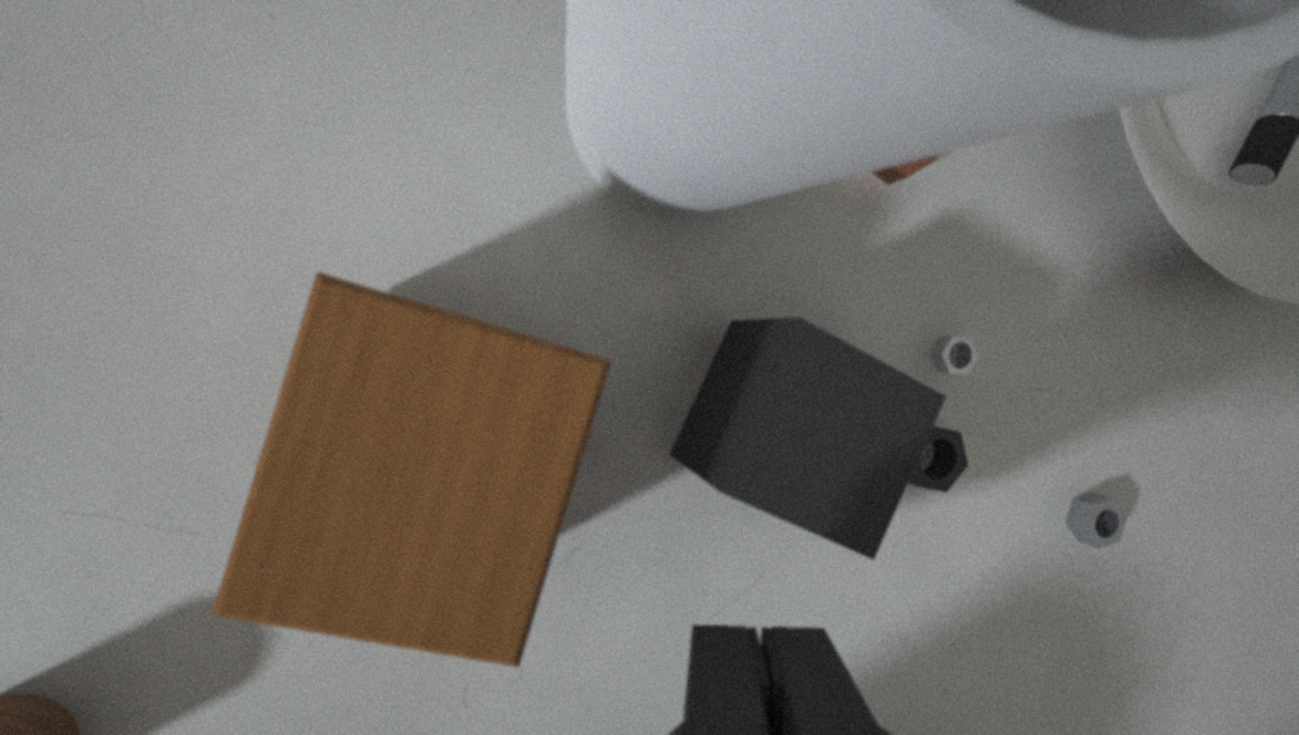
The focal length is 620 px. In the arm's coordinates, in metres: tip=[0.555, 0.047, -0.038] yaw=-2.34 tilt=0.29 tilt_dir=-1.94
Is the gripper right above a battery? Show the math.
Battery: pixel (1270, 132)
Where the gripper would land: (688, 587)
Error right in the picture ≈ 0.163 m
Error up in the picture ≈ 0.120 m
Picture right, in the arm's axes = (cos(yaw), sin(yaw)) = (cos(-2.34), sin(-2.34)) = (-0.696, -0.718)
Picture up, in the arm's axes = (-sin(yaw), cos(yaw)) = (0.718, -0.696)
Move = error right × picture right + error up × picture up = 0.163 × (-0.696, -0.718) + 0.120 × (0.718, -0.696) = (-0.027, -0.201) m
Goal = tip + move = (0.555, 0.047) + (-0.027, -0.201) = (0.528, -0.154) m
Distance to move = √((-0.027)² + (-0.201)²) = 0.203 m
Lined up (within 0.02 m)? 0.203 ≥ 0.02, so no
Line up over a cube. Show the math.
Cube: pixel (808, 429)
Where the gripper would land: (688, 587)
Error right in the picture ≈ 0.012 m
Error up in the picture ≈ 0.045 m
Picture right, in the arm's axes = (cos(yaw), sin(yaw)) = (cos(-2.34), sin(-2.34)) = (-0.696, -0.718)
Picture up, in the arm's axes = (-sin(yaw), cos(yaw)) = (0.718, -0.696)
Move = error right × picture right + error up × picture up = 0.012 × (-0.696, -0.718) + 0.045 × (0.718, -0.696) = (0.024, -0.040) m
Goal = tip + move = (0.555, 0.047) + (0.024, -0.040) = (0.579, 0.007) m
Distance to move = √(0.024² + (-0.040)²) = 0.047 m
Lined up to begin with (within 0.02 m)? 0.047 ≥ 0.02, so no
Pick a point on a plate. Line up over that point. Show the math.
Plate: pixel (1201, 186)
Where the gripper would land: (688, 587)
Error right in the picture ≈ 0.147 m
Error up in the picture ≈ 0.106 m
Picture right, in the arm's axes = (cos(yaw), sin(yaw)) = (cos(-2.34), sin(-2.34)) = (-0.696, -0.718)
Picture up, in the arm's axes = (-sin(yaw), cos(yaw)) = (0.718, -0.696)
Move = error right × picture right + error up × picture up = 0.147 × (-0.696, -0.718) + 0.106 × (0.718, -0.696) = (-0.026, -0.179) m
Goal = tip + move = (0.555, 0.047) + (-0.026, -0.179) = (0.529, -0.132) m
Distance to move = √((-0.026)² + (-0.179)²) = 0.181 m
Lined up to begin with (within 0.02 m)? 0.181 ≥ 0.02, so no
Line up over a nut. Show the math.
Nut: pixel (942, 461)
Where the gripper would land: (688, 587)
Error right in the picture ≈ 0.068 m
Error up in the picture ≈ 0.030 m
Picture right, in the arm's axes = (cos(yaw), sin(yaw)) = (cos(-2.34), sin(-2.34)) = (-0.696, -0.718)
Picture up, in the arm's axes = (-sin(yaw), cos(yaw)) = (0.718, -0.696)
Move = error right × picture right + error up × picture up = 0.068 × (-0.696, -0.718) + 0.030 × (0.718, -0.696) = (-0.026, -0.070) m
Goal = tip + move = (0.555, 0.047) + (-0.026, -0.070) = (0.529, -0.023) m
Distance to move = √((-0.026)² + (-0.070)²) = 0.075 m
Lined up to begin with (within 0.02 m)? 0.075 ≥ 0.02, so no
